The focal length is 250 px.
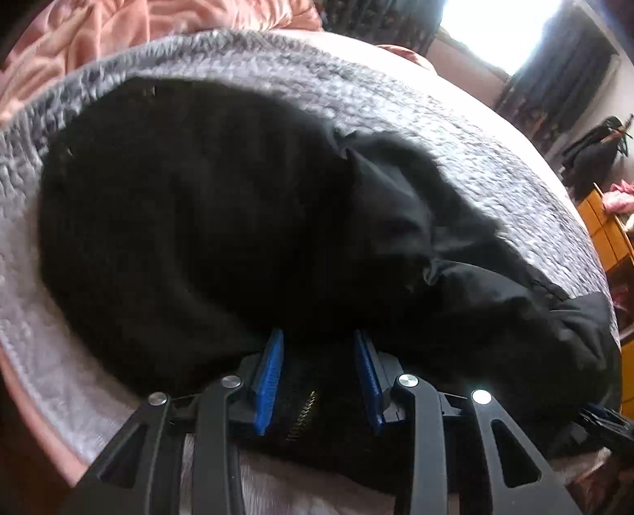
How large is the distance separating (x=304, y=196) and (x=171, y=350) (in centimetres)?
9.2

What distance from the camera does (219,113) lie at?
116mm

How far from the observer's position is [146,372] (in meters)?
0.085

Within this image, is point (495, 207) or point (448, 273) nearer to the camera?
point (448, 273)

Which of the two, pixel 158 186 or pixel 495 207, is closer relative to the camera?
pixel 158 186

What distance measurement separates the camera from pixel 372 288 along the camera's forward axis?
3.93 inches

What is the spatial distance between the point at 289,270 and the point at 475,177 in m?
0.273

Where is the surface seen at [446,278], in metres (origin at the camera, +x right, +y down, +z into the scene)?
(0.054, 0.008, 0.096)

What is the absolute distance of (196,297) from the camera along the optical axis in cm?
10.1

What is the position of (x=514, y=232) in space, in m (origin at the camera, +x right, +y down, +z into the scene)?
(0.220, -0.031, 0.217)

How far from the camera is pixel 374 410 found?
6.5cm

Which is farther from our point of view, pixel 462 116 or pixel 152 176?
pixel 462 116

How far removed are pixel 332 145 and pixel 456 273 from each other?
8.7 cm

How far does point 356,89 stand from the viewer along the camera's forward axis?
0.304m

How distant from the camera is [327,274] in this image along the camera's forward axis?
0.340ft

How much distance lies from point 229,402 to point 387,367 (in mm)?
55

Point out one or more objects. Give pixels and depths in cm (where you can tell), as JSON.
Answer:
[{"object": "orange wooden cabinet", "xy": [617, 245]}, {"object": "bright window", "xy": [499, 20]}, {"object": "pink blanket", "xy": [127, 20]}, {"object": "grey-white textured bedspread", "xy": [245, 57], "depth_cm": 30.3}]

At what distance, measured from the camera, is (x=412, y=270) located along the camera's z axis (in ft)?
0.319
